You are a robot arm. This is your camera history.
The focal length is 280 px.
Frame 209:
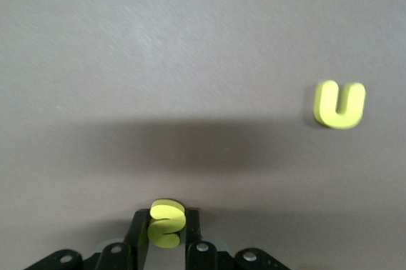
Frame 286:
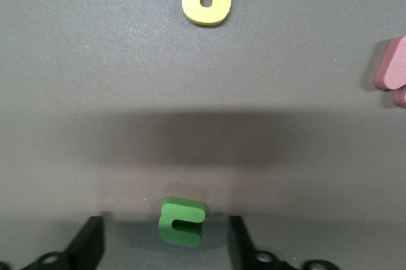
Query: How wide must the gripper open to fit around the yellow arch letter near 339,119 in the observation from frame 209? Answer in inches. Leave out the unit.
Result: 1.0
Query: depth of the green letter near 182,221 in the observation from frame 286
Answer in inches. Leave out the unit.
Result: 6.2
